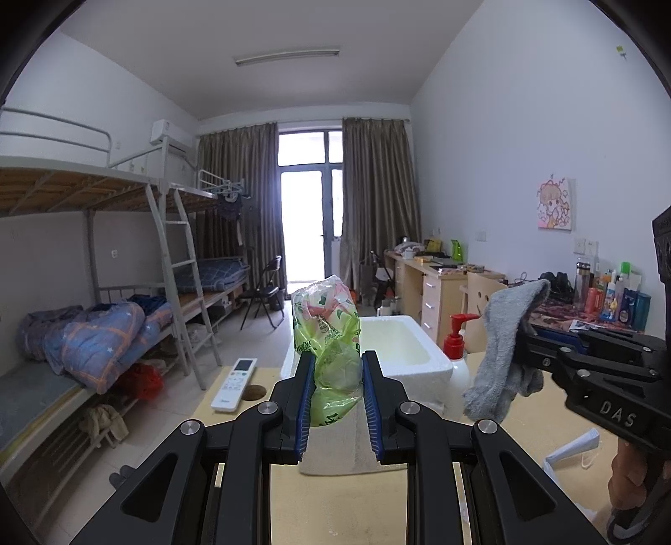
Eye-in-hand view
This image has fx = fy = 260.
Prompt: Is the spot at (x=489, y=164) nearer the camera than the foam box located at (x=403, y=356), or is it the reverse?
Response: foam box located at (x=403, y=356)

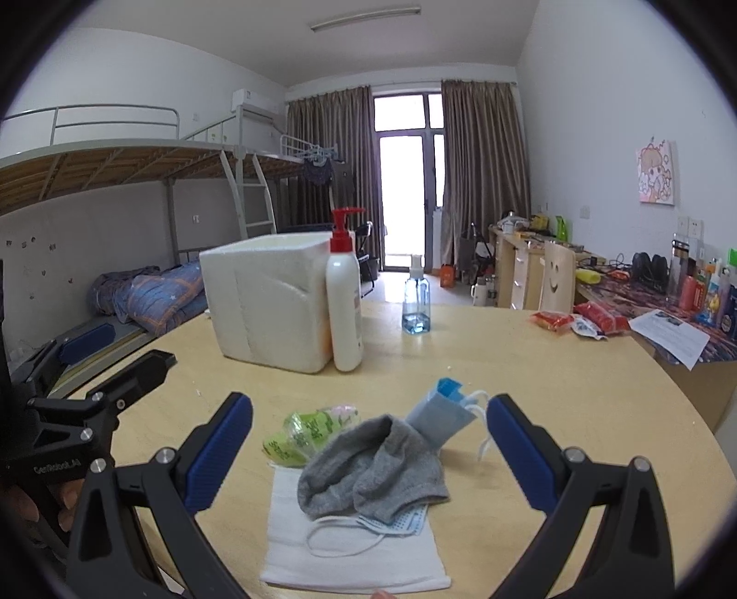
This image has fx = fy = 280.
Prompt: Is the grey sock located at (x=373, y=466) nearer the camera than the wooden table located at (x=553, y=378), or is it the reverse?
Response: grey sock

